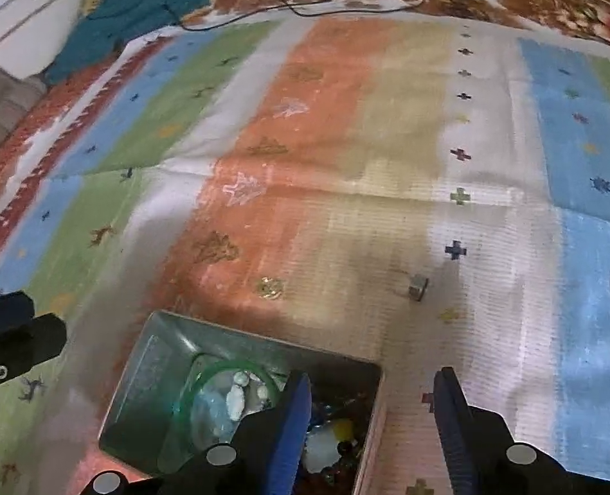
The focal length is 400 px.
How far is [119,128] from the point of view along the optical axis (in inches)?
19.26

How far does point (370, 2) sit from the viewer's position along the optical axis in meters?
0.610

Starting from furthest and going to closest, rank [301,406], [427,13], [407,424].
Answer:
[427,13]
[407,424]
[301,406]

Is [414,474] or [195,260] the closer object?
[414,474]

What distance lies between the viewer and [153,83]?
55.2 cm

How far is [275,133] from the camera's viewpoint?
1.329 feet

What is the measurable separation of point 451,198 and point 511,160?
84mm

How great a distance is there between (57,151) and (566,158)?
26.08 inches

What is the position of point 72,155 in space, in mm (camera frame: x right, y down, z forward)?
(-334, -135, 482)

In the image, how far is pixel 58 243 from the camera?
0.375 meters

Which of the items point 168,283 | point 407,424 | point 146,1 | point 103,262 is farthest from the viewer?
point 146,1

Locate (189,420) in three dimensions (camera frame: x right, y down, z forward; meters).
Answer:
(-0.080, 0.111, 0.236)

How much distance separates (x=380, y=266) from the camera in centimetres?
28.7

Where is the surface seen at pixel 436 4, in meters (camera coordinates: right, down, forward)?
(0.209, -0.443, 0.584)

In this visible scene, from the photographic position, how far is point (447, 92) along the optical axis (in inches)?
16.02

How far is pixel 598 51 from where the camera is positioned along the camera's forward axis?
0.459 meters

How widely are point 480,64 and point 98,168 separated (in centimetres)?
49.6

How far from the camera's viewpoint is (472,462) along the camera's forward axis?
6.7 centimetres

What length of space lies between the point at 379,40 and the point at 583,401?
0.511m

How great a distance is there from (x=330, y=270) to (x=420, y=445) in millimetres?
143

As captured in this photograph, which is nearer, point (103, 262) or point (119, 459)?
point (119, 459)

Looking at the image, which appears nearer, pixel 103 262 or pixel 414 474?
pixel 414 474

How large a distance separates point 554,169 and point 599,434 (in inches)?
9.64
